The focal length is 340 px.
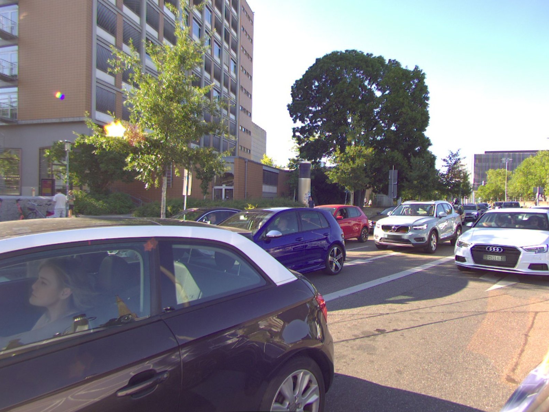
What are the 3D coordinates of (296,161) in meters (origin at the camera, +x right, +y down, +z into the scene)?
(1.95, -3.77, 30.23)

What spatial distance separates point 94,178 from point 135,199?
5205 mm

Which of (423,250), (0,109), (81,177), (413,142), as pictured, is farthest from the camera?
(413,142)

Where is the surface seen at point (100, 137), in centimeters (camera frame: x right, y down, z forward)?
(-516, -196, 995)

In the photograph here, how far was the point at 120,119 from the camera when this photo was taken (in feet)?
30.9

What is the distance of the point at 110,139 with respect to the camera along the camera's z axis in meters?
10.1

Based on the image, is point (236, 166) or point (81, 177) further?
point (236, 166)

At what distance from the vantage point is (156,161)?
36.3 feet

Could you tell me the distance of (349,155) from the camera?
19145mm

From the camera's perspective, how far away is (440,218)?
11.1 m

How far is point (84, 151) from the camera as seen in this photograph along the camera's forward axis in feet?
86.6

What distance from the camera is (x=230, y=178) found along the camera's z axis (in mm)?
35846

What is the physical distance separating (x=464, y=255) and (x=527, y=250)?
112 centimetres

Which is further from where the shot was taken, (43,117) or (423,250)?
(43,117)

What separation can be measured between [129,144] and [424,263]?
8.94 meters

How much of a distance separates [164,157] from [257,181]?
2432cm

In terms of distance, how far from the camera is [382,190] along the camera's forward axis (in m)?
54.8

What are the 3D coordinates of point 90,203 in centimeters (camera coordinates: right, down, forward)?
(-1369, -22, 2501)

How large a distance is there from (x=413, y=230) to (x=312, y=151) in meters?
35.6

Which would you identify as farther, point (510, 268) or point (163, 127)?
point (163, 127)

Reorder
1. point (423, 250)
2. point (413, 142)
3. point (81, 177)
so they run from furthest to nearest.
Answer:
point (413, 142) → point (81, 177) → point (423, 250)

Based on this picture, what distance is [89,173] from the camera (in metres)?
26.9

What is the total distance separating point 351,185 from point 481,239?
11761mm
